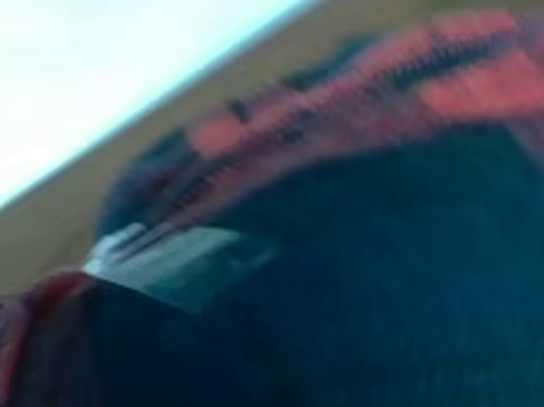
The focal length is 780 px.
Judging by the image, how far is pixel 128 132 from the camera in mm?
634

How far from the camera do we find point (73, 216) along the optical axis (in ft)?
1.929

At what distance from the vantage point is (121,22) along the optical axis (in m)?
0.571

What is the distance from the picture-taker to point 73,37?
0.550 metres

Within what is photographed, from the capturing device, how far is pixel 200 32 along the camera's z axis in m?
0.637

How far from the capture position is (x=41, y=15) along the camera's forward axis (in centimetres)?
52.1

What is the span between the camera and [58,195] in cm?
60.1

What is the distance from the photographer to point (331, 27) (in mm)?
688

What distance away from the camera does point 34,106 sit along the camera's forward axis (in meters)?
0.561
